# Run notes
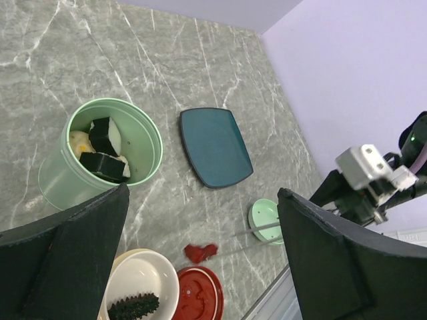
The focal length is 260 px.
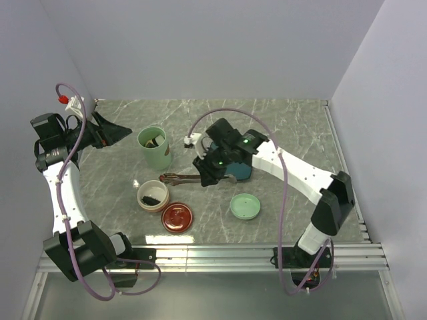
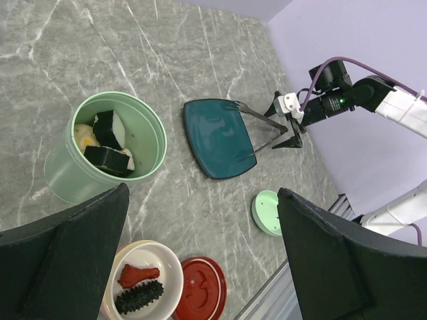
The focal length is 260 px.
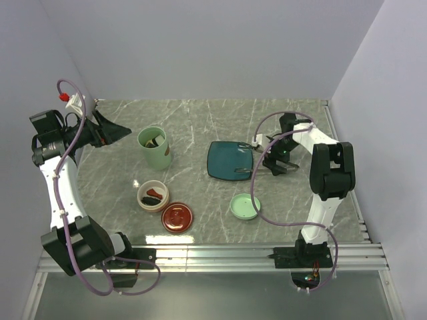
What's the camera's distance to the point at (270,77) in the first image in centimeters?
About 91.9 centimeters.
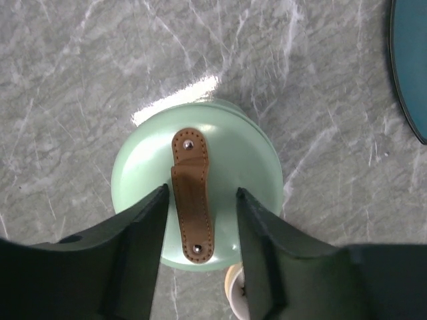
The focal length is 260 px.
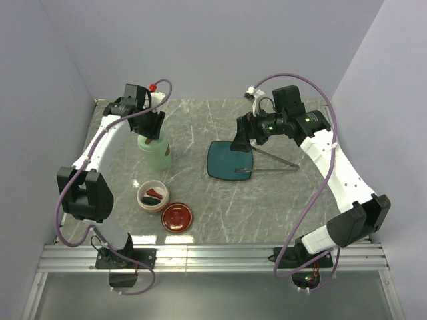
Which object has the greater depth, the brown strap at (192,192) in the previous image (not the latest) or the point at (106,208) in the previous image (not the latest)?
The point at (106,208) in the previous image (not the latest).
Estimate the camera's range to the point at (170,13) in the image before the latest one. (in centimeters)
About 27.7 centimeters.
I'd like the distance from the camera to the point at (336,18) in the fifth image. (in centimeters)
About 27.0 centimeters.
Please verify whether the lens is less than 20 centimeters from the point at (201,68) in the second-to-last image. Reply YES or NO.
NO.
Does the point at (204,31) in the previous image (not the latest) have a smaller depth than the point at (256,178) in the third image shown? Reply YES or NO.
YES.
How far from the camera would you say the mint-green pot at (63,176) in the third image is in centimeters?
About 31.0 centimeters.
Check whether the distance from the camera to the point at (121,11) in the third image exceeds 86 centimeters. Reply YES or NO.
NO.
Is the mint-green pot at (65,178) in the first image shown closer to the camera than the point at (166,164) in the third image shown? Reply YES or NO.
YES.
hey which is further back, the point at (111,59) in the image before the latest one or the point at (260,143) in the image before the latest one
The point at (111,59) in the image before the latest one.
